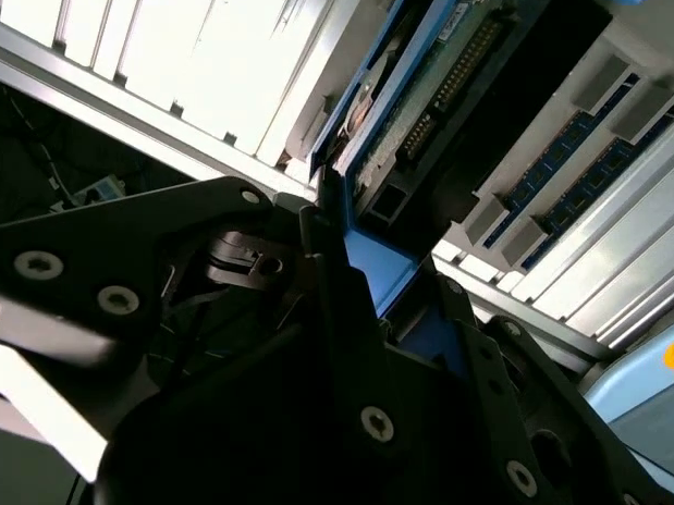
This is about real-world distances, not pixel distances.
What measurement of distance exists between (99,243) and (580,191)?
309 mm

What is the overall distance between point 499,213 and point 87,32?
0.962 ft

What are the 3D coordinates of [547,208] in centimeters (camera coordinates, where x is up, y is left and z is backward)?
(3.3, -15.6, -31.9)

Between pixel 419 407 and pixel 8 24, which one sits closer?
pixel 419 407

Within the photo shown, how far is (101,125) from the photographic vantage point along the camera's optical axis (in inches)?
11.56

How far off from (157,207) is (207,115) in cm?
22.5

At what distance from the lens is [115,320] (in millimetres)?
64

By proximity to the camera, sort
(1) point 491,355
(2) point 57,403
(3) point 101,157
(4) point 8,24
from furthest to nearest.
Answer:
1. (3) point 101,157
2. (4) point 8,24
3. (1) point 491,355
4. (2) point 57,403

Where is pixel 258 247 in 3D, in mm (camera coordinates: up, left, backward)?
(1, 20, -109)

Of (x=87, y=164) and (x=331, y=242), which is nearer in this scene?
(x=331, y=242)

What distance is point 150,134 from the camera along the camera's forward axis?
30.1cm

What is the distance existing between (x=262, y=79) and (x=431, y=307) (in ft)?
0.718

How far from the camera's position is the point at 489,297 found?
1.215 ft

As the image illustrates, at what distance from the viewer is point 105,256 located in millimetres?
73

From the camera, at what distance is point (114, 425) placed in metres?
0.062

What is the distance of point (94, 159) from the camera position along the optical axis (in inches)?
46.43

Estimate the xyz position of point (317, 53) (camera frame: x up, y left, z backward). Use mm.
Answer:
(127, 12, -272)

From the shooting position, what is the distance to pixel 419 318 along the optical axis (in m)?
0.124

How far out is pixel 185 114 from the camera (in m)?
0.292

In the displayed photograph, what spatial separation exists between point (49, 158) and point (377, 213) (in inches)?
52.97

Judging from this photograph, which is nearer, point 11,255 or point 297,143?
point 11,255

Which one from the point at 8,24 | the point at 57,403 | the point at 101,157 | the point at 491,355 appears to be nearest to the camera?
the point at 57,403

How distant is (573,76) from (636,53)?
0.037 metres
